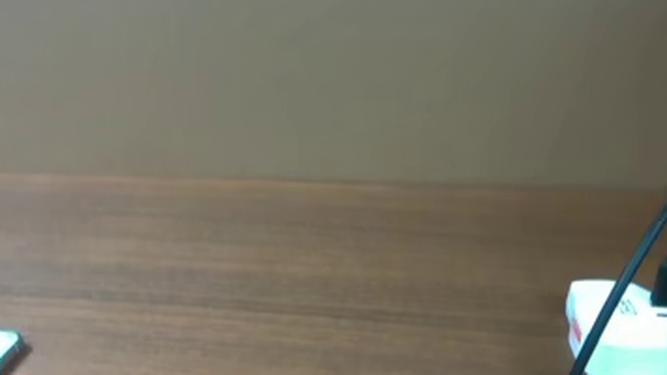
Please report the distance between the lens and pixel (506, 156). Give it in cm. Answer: around 62.9 cm
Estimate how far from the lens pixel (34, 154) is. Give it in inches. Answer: around 27.1 in
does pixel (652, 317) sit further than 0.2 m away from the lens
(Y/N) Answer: Y
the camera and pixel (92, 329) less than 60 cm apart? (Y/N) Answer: Y
